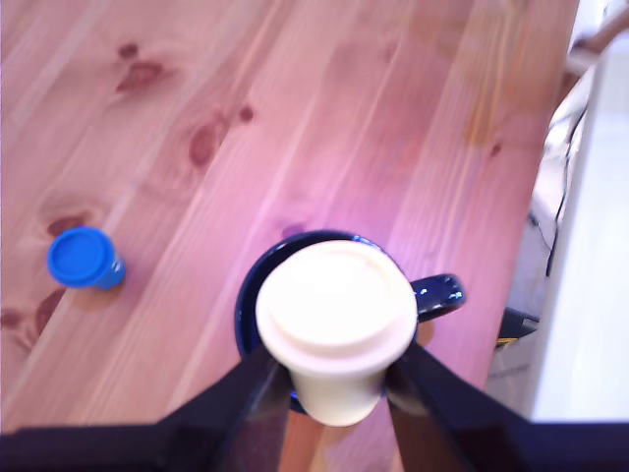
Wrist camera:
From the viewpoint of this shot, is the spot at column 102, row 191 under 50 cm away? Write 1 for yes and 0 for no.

1

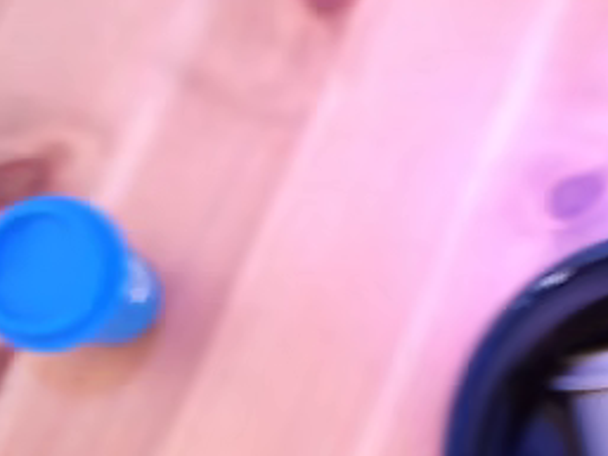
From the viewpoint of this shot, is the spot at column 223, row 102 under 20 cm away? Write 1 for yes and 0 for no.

0

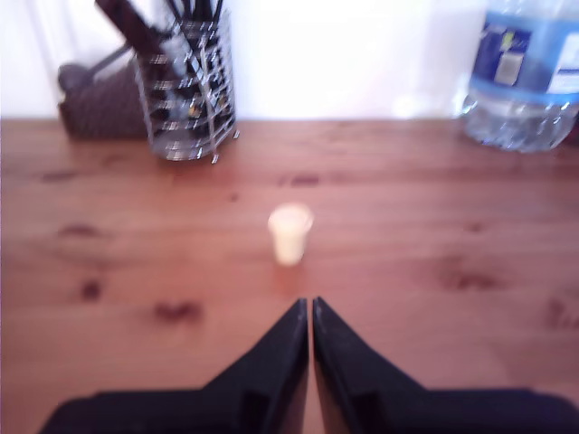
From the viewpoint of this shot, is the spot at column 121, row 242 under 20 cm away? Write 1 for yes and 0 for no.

0

